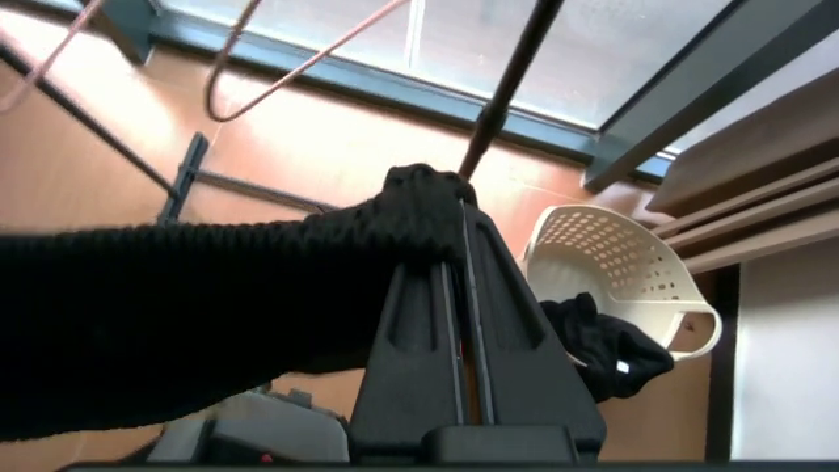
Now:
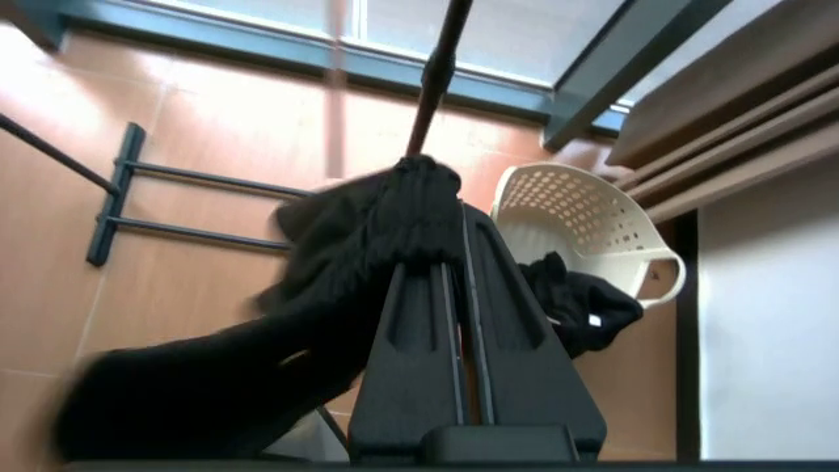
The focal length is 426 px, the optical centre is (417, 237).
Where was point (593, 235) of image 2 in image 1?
[627, 280]
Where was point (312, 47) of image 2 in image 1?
[369, 75]
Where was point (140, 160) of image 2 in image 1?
[201, 168]
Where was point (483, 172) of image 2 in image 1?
[522, 207]
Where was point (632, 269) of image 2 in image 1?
[666, 319]
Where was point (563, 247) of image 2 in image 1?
[596, 289]
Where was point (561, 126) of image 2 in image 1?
[604, 168]
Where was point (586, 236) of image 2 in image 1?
[621, 280]
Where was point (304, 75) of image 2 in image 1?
[360, 101]
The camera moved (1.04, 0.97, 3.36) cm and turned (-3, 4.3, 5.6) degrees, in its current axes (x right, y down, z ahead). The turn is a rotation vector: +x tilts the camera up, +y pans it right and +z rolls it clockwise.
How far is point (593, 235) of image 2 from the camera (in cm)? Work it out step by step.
Match in image 1: (627, 280)
Lens distortion: small
Corrected for the turn = (627, 280) rotated by (3, -4.3, -5.6) degrees = (590, 238)
Disparity in x = 590 − 593 = -3 px, too small to triangulate
Depth by eye ≈ 121.4 cm
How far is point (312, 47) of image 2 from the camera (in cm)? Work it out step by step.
Match in image 1: (369, 75)
Lens distortion: small
Corrected for the turn = (369, 75) rotated by (3, -4.3, -5.6) degrees = (318, 54)
Disparity in y = 54 − 47 = 7 px, too small to triangulate
Depth by eye ≈ 130.8 cm
